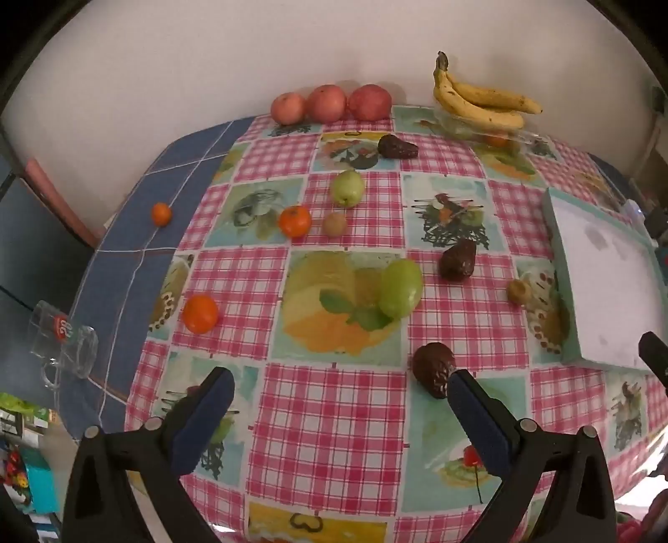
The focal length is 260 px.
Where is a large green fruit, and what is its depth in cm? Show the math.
Location: (402, 277)
Endpoints: (380, 286), (422, 290)
Apparent size = sqrt((422 - 380)**2 + (290 - 286)**2) = 42 px
Real size ~ 4.0 cm
Distance from the camera = focal length * real size / apparent size = 260 * 4.0 / 42 = 24.8 cm
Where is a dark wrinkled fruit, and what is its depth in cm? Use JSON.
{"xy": [432, 361], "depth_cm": 20.0}
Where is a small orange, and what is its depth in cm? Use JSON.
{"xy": [295, 217], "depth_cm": 29.1}
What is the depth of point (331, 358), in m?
0.227
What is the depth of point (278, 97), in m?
0.415
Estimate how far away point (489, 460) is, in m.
0.061
